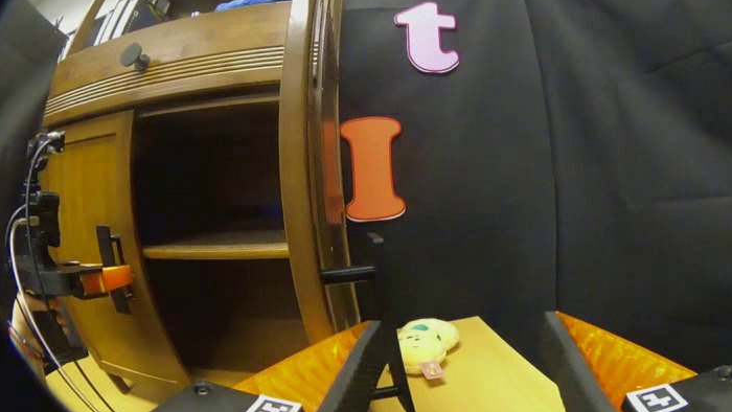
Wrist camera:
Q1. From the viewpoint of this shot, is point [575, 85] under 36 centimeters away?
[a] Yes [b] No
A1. b

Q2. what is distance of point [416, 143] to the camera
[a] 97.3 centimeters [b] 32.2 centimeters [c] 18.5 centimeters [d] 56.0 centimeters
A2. a

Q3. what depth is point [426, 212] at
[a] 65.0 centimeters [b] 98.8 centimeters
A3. b

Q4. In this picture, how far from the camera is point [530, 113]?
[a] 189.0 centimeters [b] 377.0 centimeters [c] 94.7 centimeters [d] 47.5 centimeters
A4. c

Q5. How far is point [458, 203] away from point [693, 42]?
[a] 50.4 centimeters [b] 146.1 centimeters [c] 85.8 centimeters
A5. c

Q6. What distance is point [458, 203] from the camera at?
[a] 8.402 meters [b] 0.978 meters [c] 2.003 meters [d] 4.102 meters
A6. b

